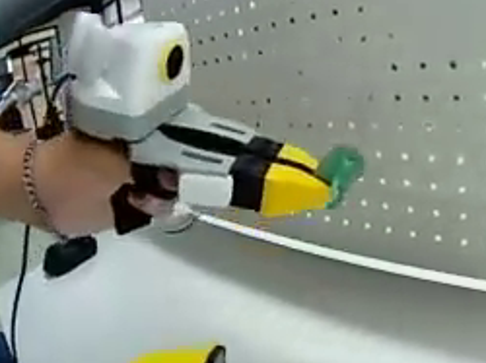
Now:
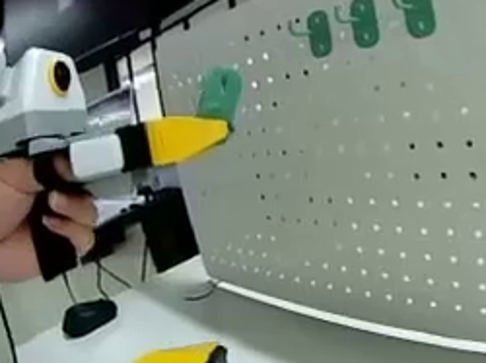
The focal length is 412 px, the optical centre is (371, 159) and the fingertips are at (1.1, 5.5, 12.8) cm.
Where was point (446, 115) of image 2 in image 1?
[429, 36]
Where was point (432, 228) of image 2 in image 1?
[413, 153]
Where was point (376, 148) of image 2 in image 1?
[358, 70]
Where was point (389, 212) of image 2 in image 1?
[369, 136]
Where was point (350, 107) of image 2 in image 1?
[334, 29]
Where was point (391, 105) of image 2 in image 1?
[375, 26]
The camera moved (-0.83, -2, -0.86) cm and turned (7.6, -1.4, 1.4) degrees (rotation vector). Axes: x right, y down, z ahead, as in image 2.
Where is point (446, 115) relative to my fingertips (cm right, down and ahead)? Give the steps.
Match in image 1: (429, 36)
Lens distortion: too large to triangulate
Depth by eye ≈ 32.4 cm
Right of the camera = (x - centre x) · depth / focal length = (446 - 371) · 32.4 / 412 = 5.9 cm
Down from the camera = (y - centre y) · depth / focal length = (115 - 159) · 32.4 / 412 = -3.5 cm
Offset = (right, down, depth) - fingertips = (5.9, -3.5, 32.4) - (1.1, 5.5, 12.8) = (4.8, -9.0, 19.6) cm
Would closing now pinch that exact spot? no
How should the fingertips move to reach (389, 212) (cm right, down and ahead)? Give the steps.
Match in image 1: (369, 136)
Lens distortion: small
With the camera's turn undone = (369, 136) rotated by (-7.6, 1.4, -1.4) degrees = (379, 191)
Parallax in y = 191 - 212 = -21 px
Pixels from centre = 191 - 159 = 32 px
Depth = (focal length · move down - pixels from centre · move ahead) / parallax = (412 · (-2) - 32 · (-0.86)) / (-21) = (-824 - (-27.52)) / (-21) = -796.48 / (-21) = 37.9 cm
Right of the camera = (x - centre x) · depth / focal length = (389 - 371) · 37.9 / 412 = 1.7 cm
Down from the camera = (y - centre y) · depth / focal length = (212 - 159) · 37.9 / 412 = 4.9 cm
Offset = (right, down, depth) - fingertips = (1.7, 4.9, 37.9) - (1.1, 5.5, 12.8) = (0.6, -0.6, 25.1) cm
Would closing now pinch that exact spot? no
